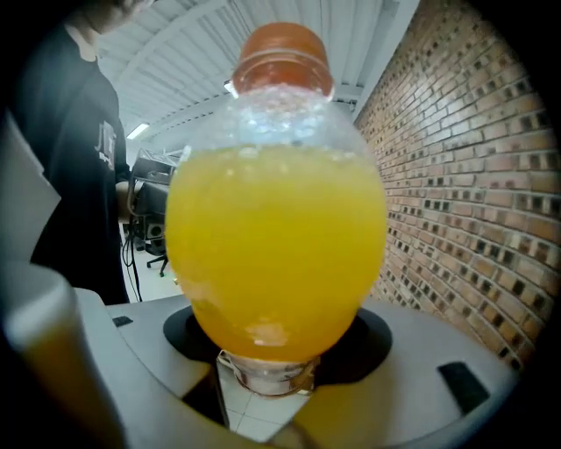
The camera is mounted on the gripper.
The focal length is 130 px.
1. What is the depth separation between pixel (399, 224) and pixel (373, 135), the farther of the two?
396mm
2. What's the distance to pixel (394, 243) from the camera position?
811mm
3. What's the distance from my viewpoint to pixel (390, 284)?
757mm
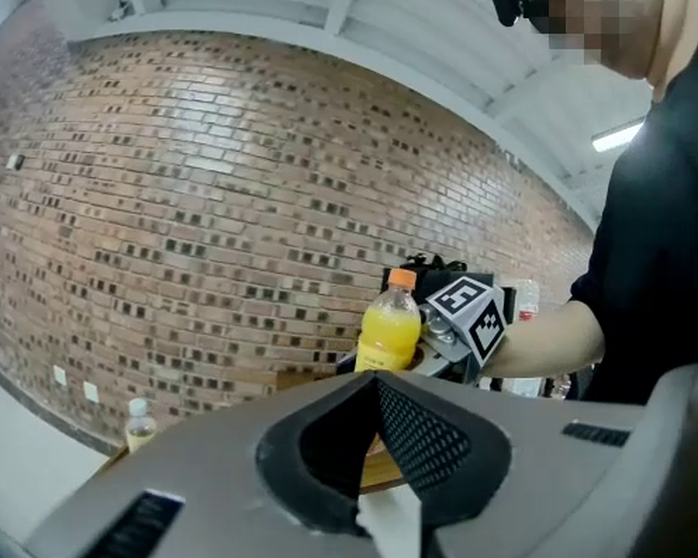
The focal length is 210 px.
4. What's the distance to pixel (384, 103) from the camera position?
1038mm
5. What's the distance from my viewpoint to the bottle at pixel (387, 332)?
203mm
